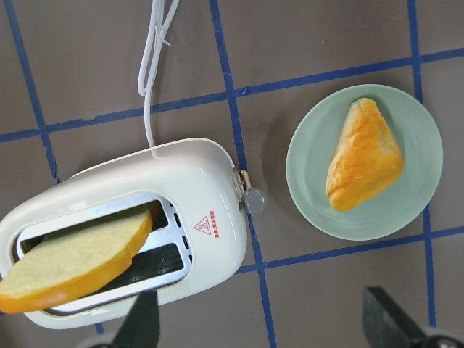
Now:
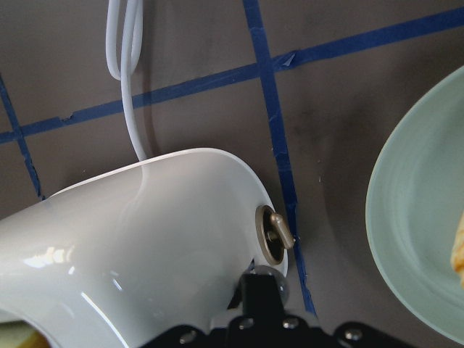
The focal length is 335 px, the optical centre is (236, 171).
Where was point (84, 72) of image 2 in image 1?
[110, 89]
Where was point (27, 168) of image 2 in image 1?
[46, 157]
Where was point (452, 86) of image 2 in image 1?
[321, 107]
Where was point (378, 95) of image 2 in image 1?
[288, 111]
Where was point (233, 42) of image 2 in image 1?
[213, 79]
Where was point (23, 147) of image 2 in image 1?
[46, 141]
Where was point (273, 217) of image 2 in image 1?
[242, 172]
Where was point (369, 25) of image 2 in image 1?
[283, 77]
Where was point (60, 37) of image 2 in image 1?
[94, 66]
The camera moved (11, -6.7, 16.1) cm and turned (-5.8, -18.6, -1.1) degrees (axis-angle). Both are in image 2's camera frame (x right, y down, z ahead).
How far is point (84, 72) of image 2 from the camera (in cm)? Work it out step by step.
Same point in image 1: (110, 89)
Lens distortion: small
Without the rotation = (110, 89) rotated by (5.8, 18.6, 1.1) degrees = (224, 57)
Parallax in x = 224 - 84 = 140 px
Pixels from centre = 224 - 236 = -12 px
Depth = (focal length · move right - pixels from centre · move ahead) / parallax = (335 · 11 - (-12) · 16.1) / 140 = (3685 - (-193.2)) / 140 = 3878.2 / 140 = 27.7 cm
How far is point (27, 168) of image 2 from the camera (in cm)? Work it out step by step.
Same point in image 1: (46, 157)
Lens distortion: small
Without the rotation = (46, 157) rotated by (5.8, 18.6, 1.1) degrees = (171, 124)
Parallax in x = 171 - 27 = 144 px
Pixels from centre = 171 - 236 = -65 px
Depth = (focal length · move right - pixels from centre · move ahead) / parallax = (335 · 11 - (-65) · 16.1) / 144 = (3685 - (-1046.5)) / 144 = 4731.5 / 144 = 32.9 cm
